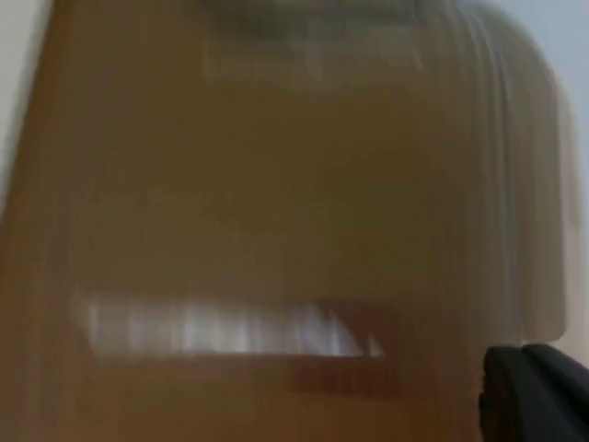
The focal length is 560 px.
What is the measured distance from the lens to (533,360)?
0.108 m

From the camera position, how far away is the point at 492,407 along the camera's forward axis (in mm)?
113

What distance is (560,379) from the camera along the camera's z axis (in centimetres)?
10.0
